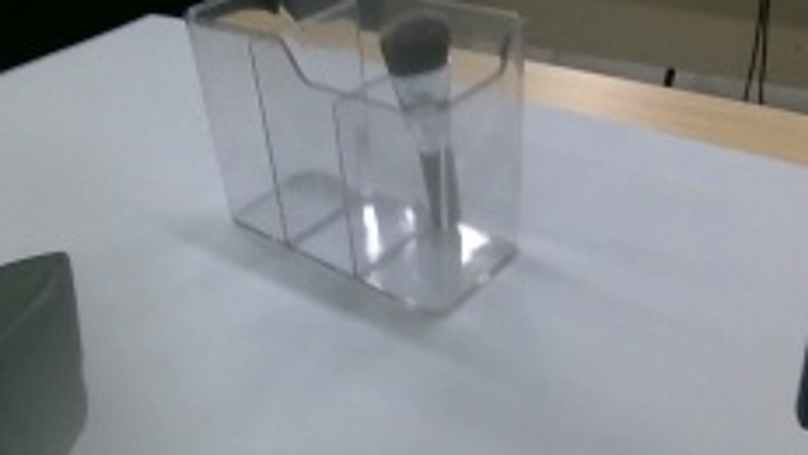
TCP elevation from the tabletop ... 122 millimeters.
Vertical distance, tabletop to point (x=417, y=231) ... 39 millimeters.
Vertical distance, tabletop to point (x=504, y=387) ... 0 millimeters.
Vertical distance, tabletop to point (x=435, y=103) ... 87 millimeters.
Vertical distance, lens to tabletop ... 190 millimeters.
